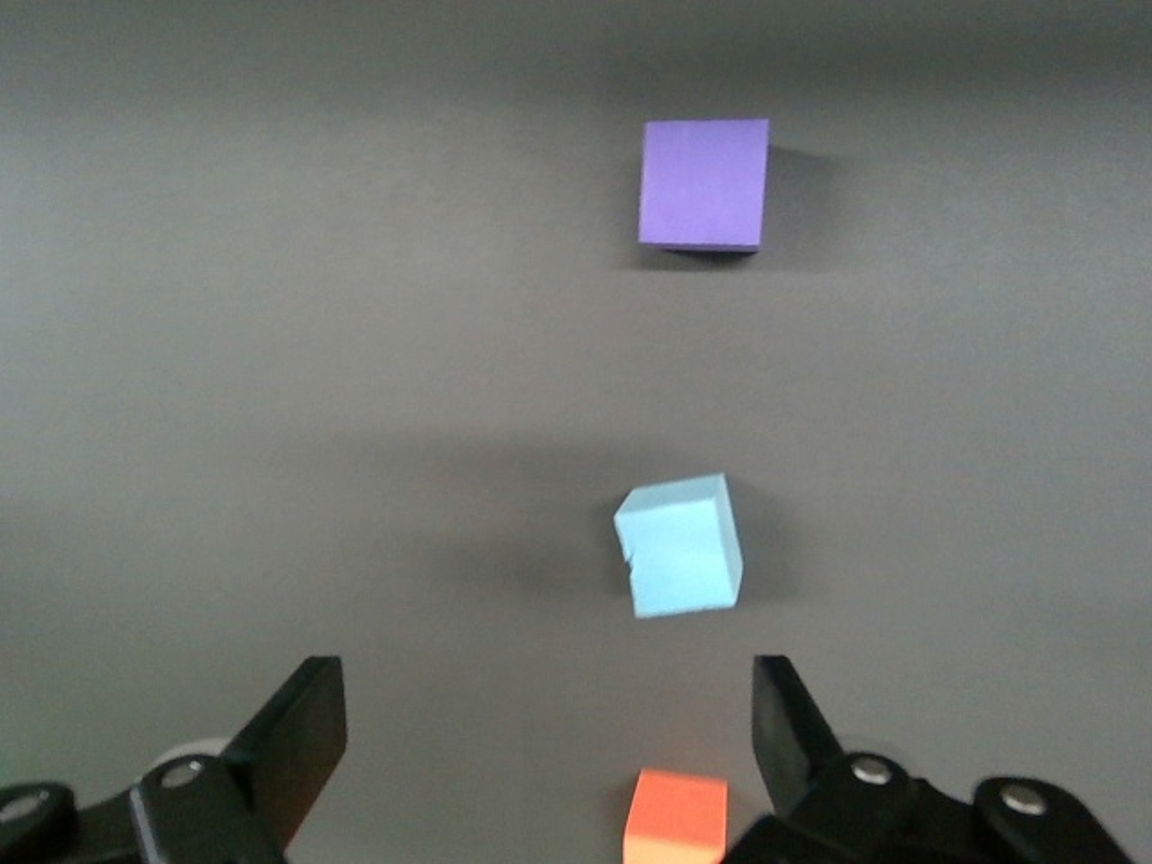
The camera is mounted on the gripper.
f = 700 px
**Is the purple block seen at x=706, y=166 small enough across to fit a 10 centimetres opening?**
Yes

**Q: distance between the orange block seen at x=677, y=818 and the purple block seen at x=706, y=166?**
Roughly 393 millimetres in a straight line.

